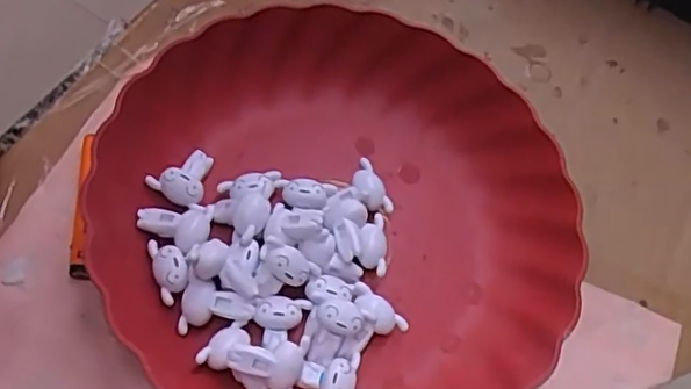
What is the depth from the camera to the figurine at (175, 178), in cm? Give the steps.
Opposite edges: (152, 189), (212, 158)
Physical size across the line of sight ≈ 3.7 cm
Size in the image = sqrt((212 - 152)^2 + (189 - 158)^2) = 68 px
Focal length ≈ 680 px
Distance from the camera = focal length * physical size / size in the image = 680 * 3.7 / 68 = 37.0 cm
